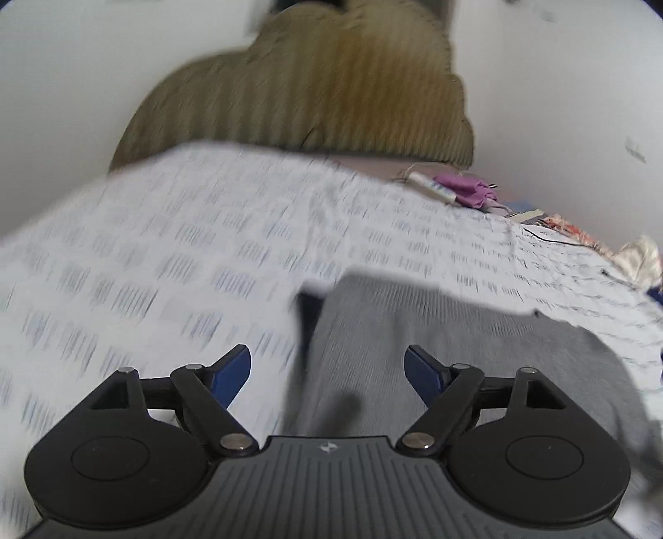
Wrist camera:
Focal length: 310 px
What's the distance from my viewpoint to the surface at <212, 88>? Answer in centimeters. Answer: ~72.5cm
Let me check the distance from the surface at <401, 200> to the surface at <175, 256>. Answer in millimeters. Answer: ~473mm
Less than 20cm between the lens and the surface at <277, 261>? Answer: No
